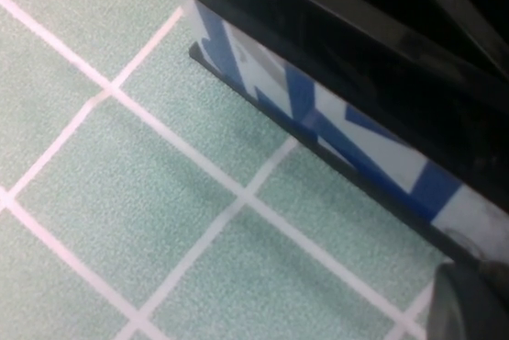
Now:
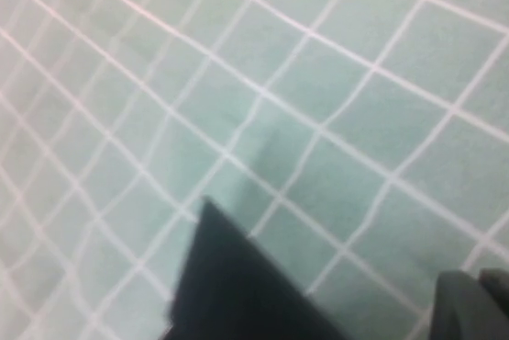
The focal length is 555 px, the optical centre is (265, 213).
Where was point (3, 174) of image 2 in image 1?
out of view
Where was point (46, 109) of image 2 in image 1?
out of view
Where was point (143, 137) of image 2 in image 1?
out of view
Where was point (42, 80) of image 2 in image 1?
out of view
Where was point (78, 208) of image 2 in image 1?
out of view
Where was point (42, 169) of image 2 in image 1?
out of view
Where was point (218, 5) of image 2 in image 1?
out of view
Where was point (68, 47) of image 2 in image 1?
out of view
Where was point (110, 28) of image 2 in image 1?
out of view
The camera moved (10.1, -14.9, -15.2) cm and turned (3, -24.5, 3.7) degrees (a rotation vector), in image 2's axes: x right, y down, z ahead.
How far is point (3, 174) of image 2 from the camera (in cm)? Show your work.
Match in image 1: out of view, so can't triangulate
Depth ≈ 45.0 cm
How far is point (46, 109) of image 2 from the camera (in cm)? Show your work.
Match in image 1: out of view, so can't triangulate
Depth ≈ 44.7 cm
